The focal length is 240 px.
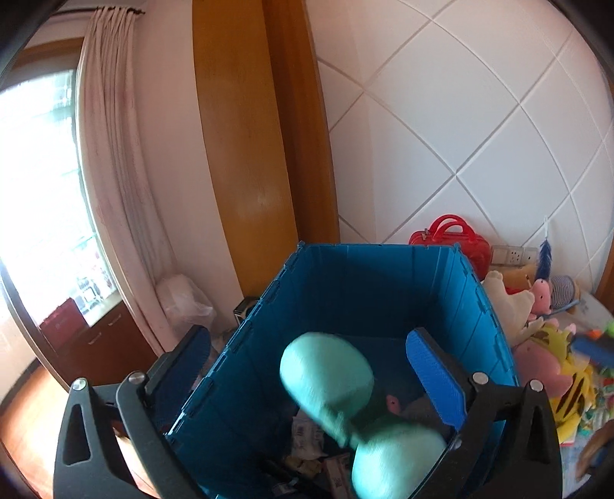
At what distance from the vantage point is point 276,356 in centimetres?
41.5

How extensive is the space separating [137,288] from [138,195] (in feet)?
1.621

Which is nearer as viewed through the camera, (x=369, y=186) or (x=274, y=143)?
(x=274, y=143)

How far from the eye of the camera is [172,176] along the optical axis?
103.8 centimetres

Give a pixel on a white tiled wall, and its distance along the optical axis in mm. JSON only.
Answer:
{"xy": [460, 115], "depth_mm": 550}

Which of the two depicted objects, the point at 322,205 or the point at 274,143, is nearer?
the point at 274,143

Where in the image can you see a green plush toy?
(326, 375)

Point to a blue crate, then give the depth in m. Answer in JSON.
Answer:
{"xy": [360, 283], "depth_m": 0.615}

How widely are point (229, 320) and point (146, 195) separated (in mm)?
886

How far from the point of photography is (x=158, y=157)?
3.301ft

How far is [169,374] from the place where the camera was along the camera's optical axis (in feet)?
0.233

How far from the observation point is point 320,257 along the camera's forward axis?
0.618m

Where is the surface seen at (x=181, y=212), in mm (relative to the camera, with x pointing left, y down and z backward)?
(673, -258, -1125)

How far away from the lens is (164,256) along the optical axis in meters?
1.204

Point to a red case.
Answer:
(453, 241)

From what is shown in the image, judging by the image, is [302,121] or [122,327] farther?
[122,327]

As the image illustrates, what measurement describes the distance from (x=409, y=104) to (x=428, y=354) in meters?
0.806

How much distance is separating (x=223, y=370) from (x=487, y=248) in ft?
2.677

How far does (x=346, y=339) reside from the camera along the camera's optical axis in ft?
2.247

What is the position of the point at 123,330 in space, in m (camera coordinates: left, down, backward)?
(0.998, 0.384, -0.961)

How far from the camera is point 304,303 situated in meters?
0.558
